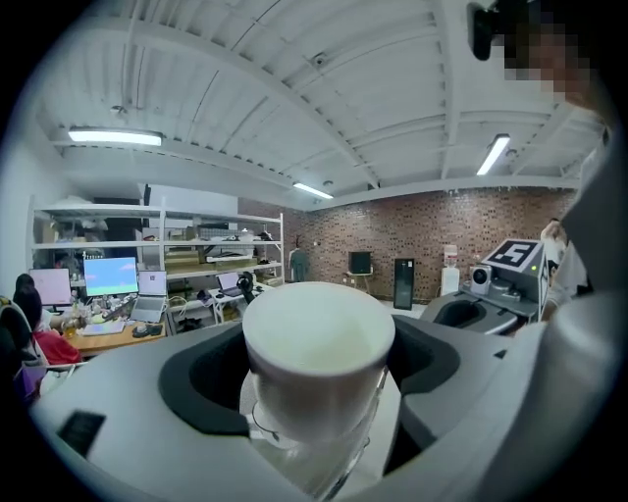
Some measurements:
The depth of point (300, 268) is 4629 millimetres.
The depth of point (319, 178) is 3215 millimetres.
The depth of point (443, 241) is 2504 millimetres.
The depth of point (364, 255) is 3189 millimetres.
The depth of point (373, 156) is 2263 millimetres.
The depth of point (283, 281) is 2833 millimetres.
